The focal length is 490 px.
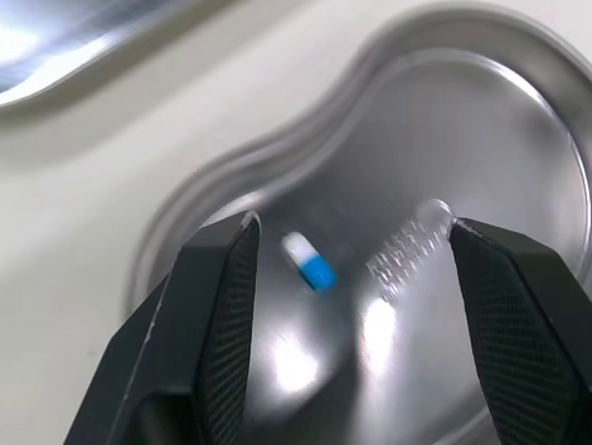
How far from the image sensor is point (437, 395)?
15.1cm

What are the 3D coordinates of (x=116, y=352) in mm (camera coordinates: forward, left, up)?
(66, 24, -17)

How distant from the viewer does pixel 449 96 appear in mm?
176

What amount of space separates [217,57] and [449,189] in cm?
9.3

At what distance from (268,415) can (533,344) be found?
0.317 ft

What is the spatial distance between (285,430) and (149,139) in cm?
9.8

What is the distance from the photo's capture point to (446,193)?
0.551ft

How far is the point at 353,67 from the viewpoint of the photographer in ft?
0.569

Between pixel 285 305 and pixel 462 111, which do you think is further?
pixel 462 111

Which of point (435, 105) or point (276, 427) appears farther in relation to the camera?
point (435, 105)

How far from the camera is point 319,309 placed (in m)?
0.153

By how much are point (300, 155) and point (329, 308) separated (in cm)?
5.0

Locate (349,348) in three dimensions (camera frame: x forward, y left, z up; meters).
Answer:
(0.152, -0.016, -0.038)

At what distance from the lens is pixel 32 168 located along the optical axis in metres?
0.151

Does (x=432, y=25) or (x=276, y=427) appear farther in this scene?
(x=432, y=25)

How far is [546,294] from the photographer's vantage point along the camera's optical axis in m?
0.067

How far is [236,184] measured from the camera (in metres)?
0.157

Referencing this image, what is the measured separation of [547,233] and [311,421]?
0.102 m

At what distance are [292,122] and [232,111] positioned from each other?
0.81 inches

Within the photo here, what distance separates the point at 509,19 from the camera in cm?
17.9

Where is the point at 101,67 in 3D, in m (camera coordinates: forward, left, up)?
(0.162, 0.065, 0.051)
